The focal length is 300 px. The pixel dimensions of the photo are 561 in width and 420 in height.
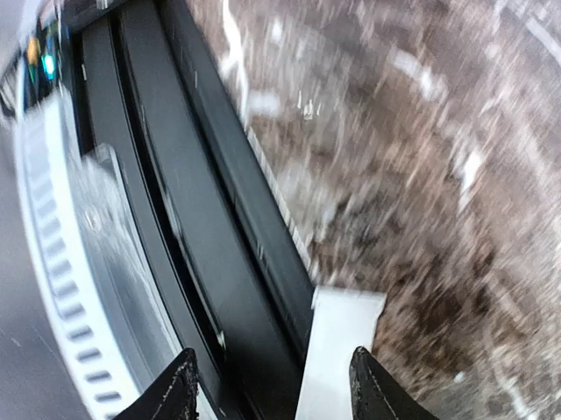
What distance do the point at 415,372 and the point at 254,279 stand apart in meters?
0.077

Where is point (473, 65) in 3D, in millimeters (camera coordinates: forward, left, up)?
(115, -101, 73)

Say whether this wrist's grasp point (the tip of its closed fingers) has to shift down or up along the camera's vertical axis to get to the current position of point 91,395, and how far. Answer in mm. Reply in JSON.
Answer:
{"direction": "down", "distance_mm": 37}

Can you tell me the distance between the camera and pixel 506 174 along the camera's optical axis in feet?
0.351

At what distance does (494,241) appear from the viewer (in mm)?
104

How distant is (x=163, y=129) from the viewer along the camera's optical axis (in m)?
0.123

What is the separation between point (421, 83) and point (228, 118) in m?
0.088

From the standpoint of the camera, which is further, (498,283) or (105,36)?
(105,36)

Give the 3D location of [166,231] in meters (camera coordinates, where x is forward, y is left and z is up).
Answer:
(0.117, 0.043, -0.008)

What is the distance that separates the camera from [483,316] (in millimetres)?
100

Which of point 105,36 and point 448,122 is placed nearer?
point 448,122

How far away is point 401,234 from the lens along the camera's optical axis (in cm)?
10.9

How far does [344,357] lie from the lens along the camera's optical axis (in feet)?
0.341

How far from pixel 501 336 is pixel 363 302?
71mm

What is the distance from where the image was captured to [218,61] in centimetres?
12.6

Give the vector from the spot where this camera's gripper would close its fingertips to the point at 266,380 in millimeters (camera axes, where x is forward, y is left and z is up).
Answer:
(12, 3, -15)

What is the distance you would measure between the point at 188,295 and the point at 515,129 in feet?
0.553

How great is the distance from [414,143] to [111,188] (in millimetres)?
130

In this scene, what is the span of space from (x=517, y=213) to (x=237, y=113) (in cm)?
13.3

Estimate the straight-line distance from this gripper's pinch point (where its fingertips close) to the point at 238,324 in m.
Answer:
0.022

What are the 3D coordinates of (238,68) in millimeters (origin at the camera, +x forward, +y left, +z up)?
(125, 15, 64)

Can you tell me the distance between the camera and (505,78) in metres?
0.112

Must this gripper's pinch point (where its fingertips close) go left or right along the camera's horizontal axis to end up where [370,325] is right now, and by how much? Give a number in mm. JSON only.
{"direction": "right", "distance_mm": 37}

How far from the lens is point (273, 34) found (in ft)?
0.413
